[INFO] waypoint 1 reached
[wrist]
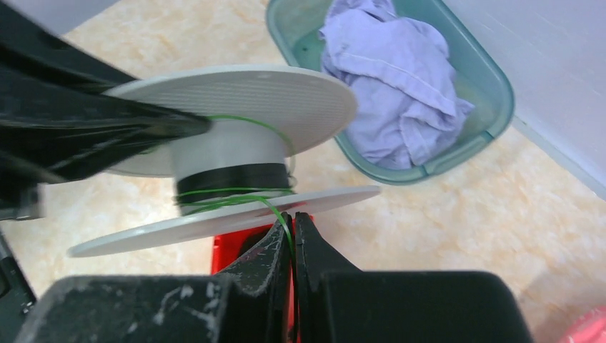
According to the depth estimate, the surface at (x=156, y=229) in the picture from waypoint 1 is 5 inches from the camera.
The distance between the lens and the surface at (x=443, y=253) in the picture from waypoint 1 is 17 inches.
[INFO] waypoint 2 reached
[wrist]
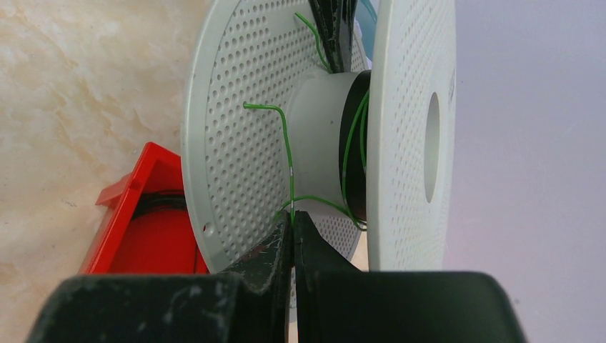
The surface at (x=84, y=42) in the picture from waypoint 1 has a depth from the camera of 22 inches.
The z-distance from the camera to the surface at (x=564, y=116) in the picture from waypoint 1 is 18 inches.
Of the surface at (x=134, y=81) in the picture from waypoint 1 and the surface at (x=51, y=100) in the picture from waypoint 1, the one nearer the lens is the surface at (x=51, y=100) in the picture from waypoint 1.
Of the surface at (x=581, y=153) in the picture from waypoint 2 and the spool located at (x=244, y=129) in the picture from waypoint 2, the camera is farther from the surface at (x=581, y=153) in the picture from waypoint 2.
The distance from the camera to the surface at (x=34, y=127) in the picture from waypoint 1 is 4 inches.
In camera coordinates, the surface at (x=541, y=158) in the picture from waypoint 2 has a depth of 18 inches.
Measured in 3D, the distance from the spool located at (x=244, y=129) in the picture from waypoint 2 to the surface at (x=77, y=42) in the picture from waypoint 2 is 10 inches.
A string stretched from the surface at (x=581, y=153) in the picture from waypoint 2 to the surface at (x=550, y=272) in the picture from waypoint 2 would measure 8 inches.
